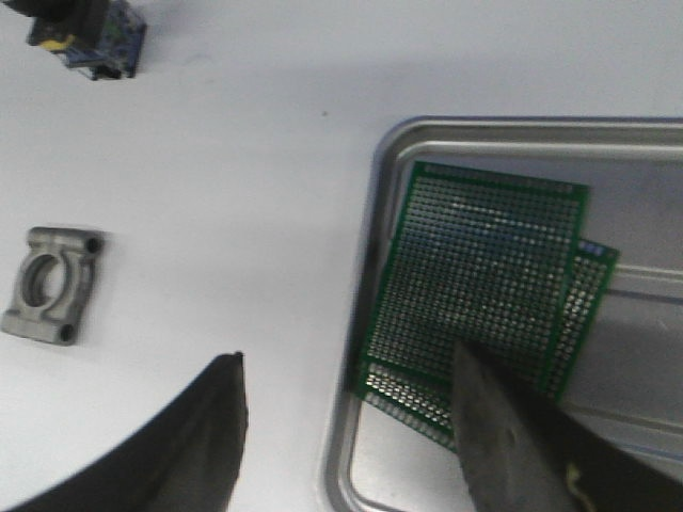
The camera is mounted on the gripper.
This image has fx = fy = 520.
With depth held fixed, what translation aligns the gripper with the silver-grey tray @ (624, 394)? Right by 0.082 m / down by 0.026 m.
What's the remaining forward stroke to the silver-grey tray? 0.035 m.
